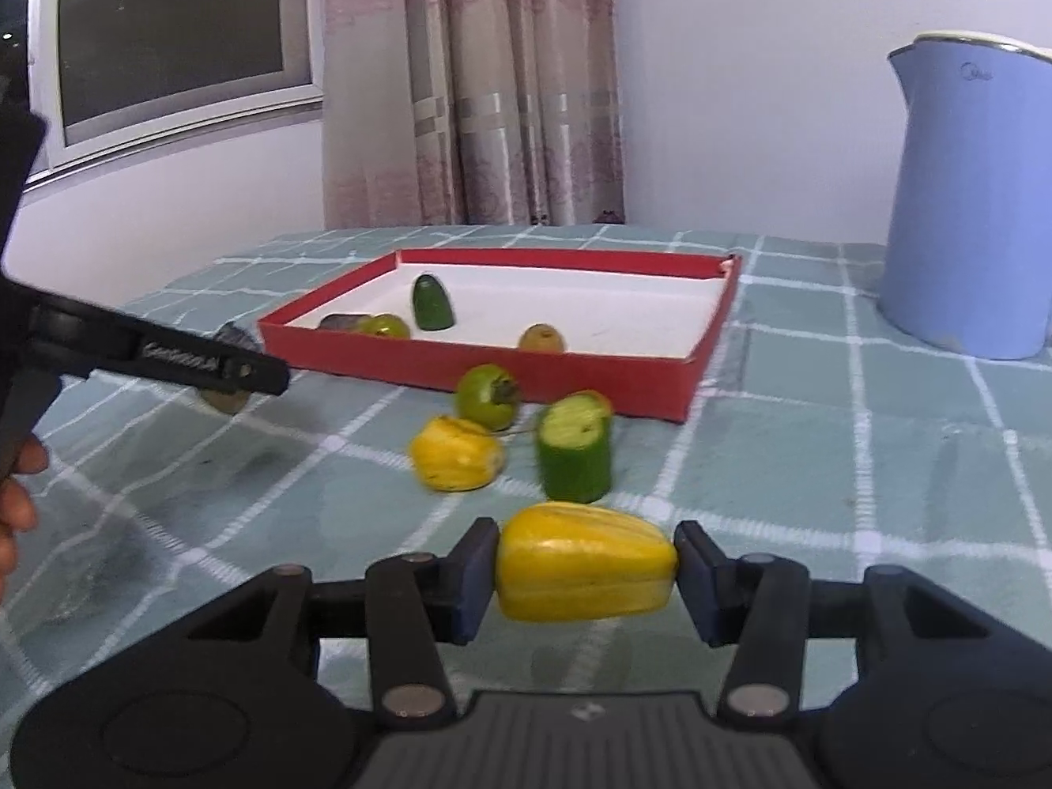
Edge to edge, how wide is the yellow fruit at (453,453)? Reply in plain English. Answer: Looks like 39 mm.
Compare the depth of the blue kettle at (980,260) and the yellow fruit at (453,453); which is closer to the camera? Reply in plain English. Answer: Pretty sure it's the yellow fruit.
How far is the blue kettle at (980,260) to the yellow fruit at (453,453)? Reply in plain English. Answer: That's roughly 362 mm.
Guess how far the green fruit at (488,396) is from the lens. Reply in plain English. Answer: Somewhere near 291 mm.
